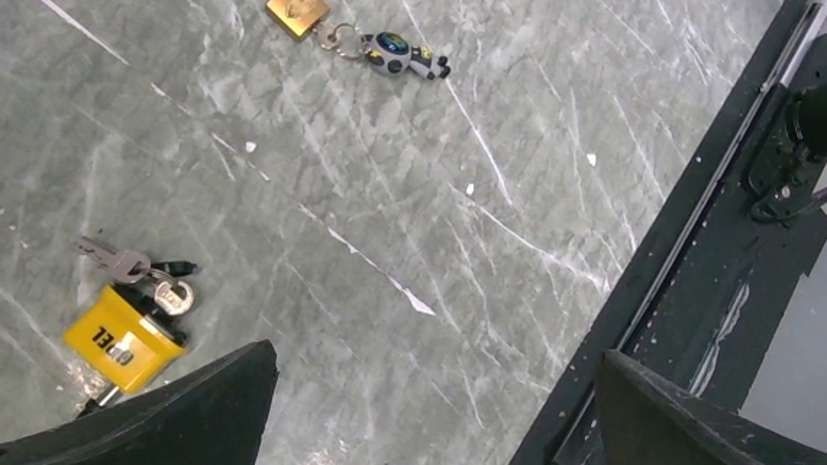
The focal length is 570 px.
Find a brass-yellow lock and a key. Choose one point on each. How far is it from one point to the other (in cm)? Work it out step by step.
Brass-yellow lock: pixel (115, 336), depth ≈ 27.6 cm
Key: pixel (128, 267), depth ≈ 28.4 cm
Gap in the image plane ≈ 3.5 cm
Depth gap = 28.4 - 27.6 = 0.8 cm
Distance = √(gap in the image plane² + depth gap²) = √(3.5² + 0.8²) = 3.6 cm
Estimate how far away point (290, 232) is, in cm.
33.9
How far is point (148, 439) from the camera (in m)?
0.089
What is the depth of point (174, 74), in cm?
32.1
